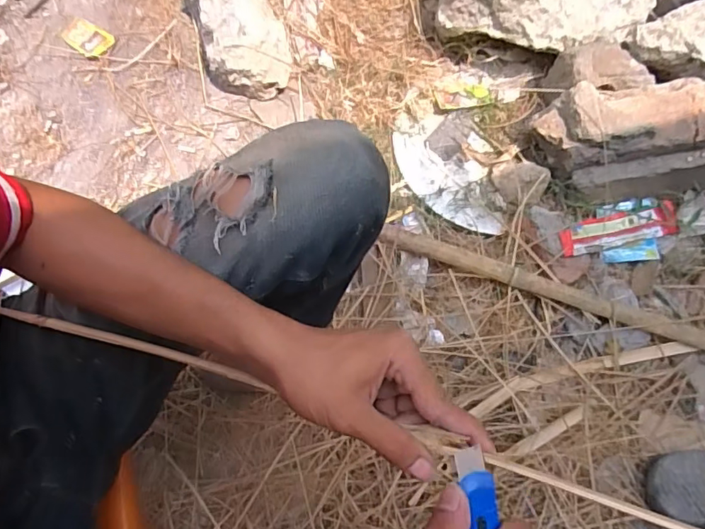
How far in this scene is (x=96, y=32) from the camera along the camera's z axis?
1.014 meters

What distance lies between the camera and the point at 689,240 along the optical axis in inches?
35.32

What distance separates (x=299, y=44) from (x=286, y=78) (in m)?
0.100

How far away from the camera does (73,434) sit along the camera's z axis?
47.9 cm

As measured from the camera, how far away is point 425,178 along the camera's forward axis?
955mm

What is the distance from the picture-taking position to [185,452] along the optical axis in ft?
2.418

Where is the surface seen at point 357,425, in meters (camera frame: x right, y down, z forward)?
(0.003, 0.097, 0.300)

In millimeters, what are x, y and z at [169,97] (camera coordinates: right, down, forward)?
(-370, -335, 1007)

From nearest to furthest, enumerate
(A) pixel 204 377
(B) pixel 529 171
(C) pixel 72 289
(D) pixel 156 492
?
(C) pixel 72 289 → (D) pixel 156 492 → (A) pixel 204 377 → (B) pixel 529 171

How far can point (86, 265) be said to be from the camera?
1.162 feet

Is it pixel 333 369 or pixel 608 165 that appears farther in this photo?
pixel 608 165

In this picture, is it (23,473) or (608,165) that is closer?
(23,473)

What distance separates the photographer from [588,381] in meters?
0.825

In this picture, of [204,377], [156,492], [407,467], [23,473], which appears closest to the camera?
[407,467]

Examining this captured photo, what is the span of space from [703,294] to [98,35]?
121.9cm

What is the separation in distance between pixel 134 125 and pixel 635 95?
0.889 m

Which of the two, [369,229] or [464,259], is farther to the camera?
[464,259]

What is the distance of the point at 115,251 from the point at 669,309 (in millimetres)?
884

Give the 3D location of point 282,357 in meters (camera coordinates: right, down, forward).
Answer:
(-0.046, 0.060, 0.319)

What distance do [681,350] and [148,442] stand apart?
0.854 m

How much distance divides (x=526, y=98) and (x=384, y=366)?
2.729 feet

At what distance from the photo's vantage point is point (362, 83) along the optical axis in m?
1.043

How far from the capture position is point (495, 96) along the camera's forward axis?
1.010 meters
